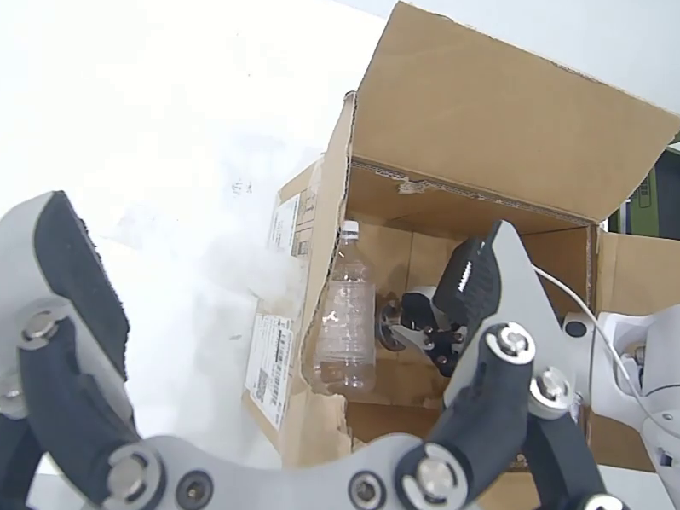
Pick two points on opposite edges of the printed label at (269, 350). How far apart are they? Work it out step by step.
Real span ≈ 8.4 cm
Endpoints: (264, 414), (273, 316)
Span in the image = √((273 − 264)² + (414 − 316)²) = 98 px
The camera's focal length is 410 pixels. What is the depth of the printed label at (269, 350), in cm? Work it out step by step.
Distance = focal length × real span ÷ span in the image = 410 × 8.4 ÷ 98 = 35.1 cm
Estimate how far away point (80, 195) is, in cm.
42.0
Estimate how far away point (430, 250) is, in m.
0.522
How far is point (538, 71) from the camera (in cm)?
30.0
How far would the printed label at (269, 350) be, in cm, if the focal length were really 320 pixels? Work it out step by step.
Distance = focal length × real span ÷ span in the image = 320 × 8.4 ÷ 98 = 27.4 cm
